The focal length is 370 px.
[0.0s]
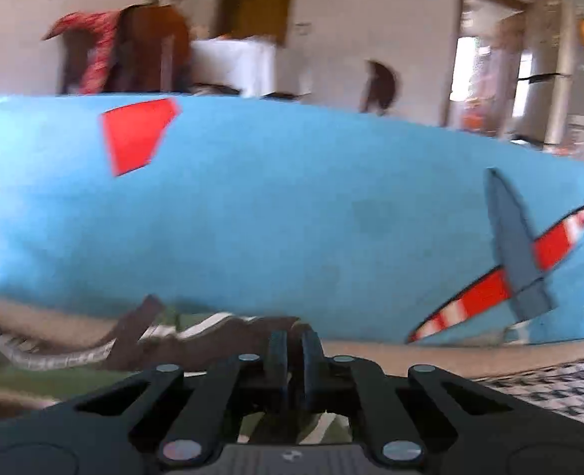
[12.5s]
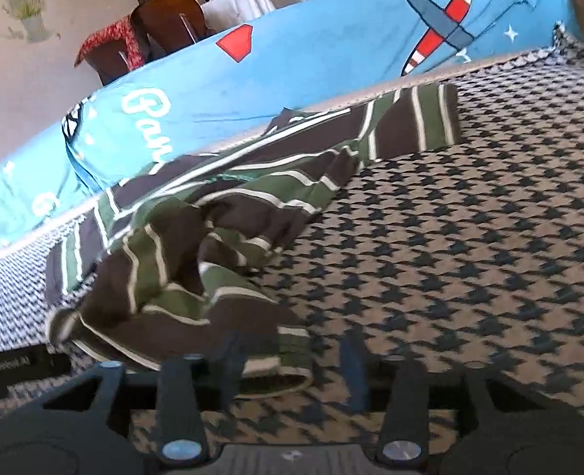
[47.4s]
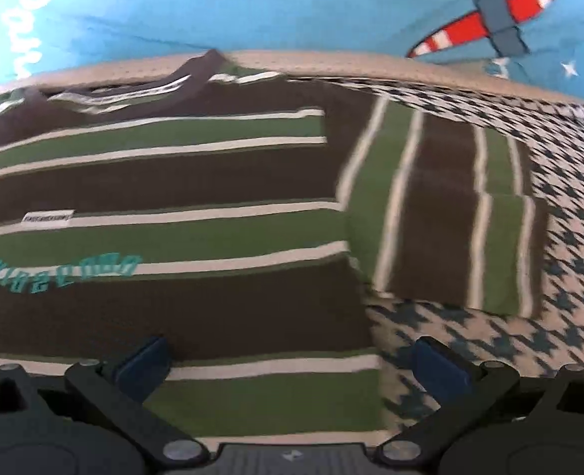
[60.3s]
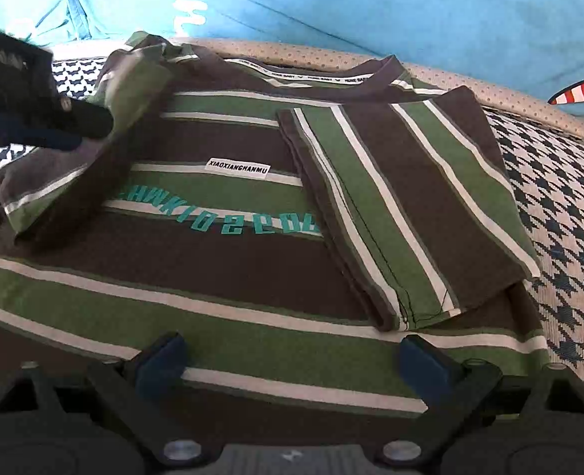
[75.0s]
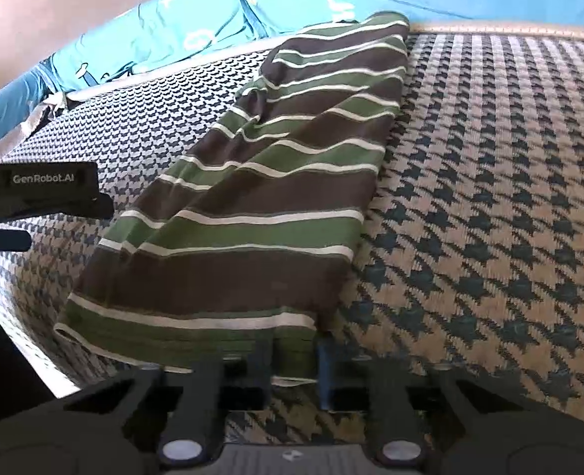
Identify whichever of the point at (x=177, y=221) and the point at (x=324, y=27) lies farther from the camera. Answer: The point at (x=324, y=27) is the more distant one.
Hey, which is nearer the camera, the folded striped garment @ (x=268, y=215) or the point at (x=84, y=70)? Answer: the folded striped garment @ (x=268, y=215)
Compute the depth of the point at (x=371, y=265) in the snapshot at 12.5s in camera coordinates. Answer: It's about 9.6 inches away.
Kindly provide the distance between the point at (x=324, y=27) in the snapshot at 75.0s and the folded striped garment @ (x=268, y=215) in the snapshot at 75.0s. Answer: My estimate is 14.6 inches.
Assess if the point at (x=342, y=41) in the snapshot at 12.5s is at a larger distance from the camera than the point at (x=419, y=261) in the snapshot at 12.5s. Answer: yes
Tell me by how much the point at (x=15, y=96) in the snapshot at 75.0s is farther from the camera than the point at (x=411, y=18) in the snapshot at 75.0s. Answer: About 11.4 inches.
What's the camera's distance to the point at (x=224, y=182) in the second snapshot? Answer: Depth: 15.0 inches.
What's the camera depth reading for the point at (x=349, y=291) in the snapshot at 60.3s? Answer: Its depth is about 6.7 inches.
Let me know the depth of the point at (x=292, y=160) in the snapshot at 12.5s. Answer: About 15.9 inches.
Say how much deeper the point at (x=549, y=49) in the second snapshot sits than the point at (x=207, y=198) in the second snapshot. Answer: That's about 3.5 inches.
